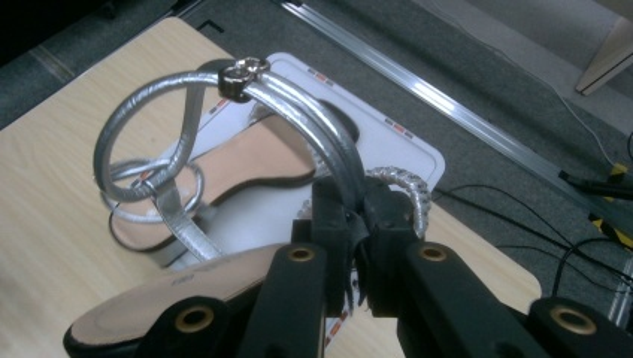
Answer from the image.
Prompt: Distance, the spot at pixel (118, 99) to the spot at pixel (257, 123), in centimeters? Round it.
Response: ~35 centimeters

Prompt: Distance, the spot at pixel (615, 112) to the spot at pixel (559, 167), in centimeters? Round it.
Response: ~46 centimeters

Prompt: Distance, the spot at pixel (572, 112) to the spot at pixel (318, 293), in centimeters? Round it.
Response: ~182 centimeters

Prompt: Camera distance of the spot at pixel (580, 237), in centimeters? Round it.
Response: ~122 centimeters

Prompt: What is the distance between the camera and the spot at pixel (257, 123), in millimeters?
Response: ~337 millimeters

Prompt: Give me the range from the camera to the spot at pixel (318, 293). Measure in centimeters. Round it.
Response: ~6 centimeters

